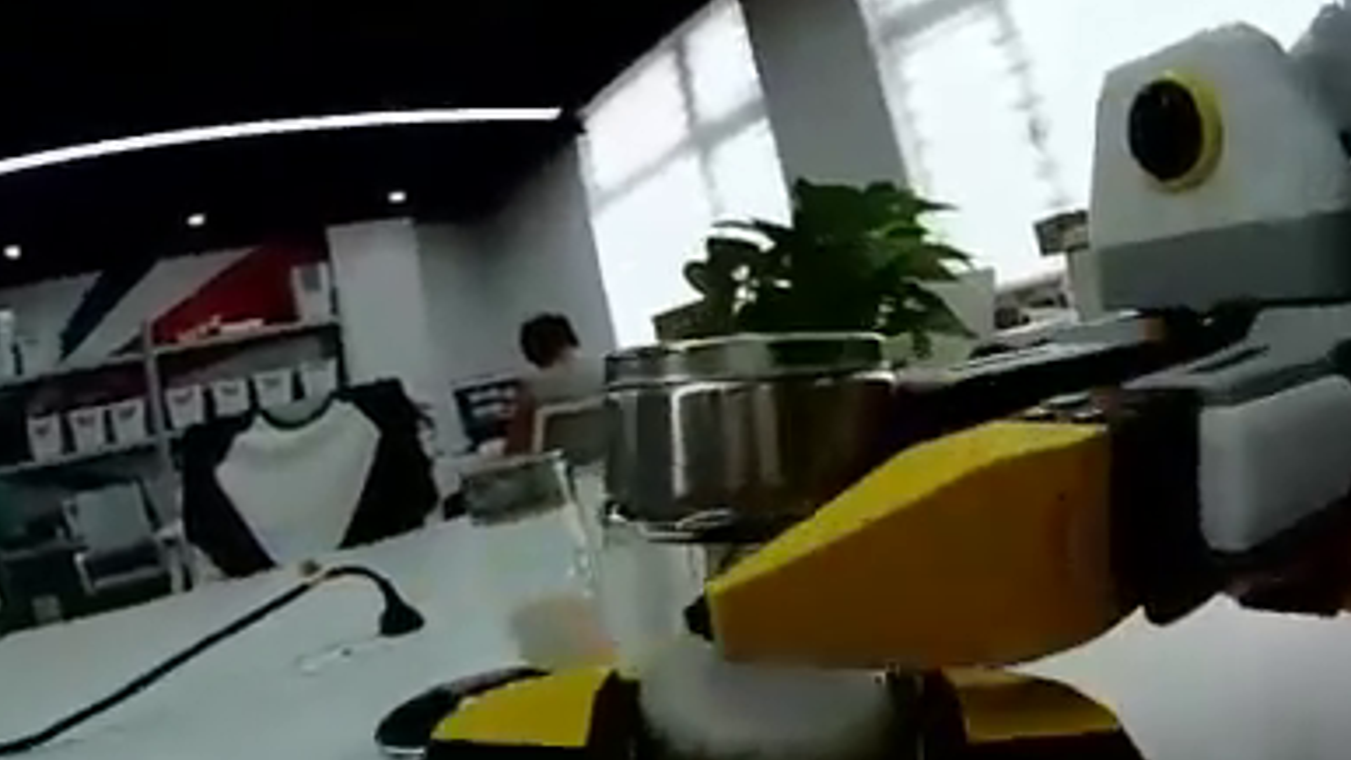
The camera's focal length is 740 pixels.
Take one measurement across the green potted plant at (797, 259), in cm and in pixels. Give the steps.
Real size ≈ 36.1 cm
Edge pixels: (703, 252), (955, 273)
Size in the image = sqrt((955 - 703)^2 + (273 - 252)^2) = 253 px
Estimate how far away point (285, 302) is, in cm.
430.9
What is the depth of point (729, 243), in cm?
100.3
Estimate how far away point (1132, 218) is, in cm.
15.3
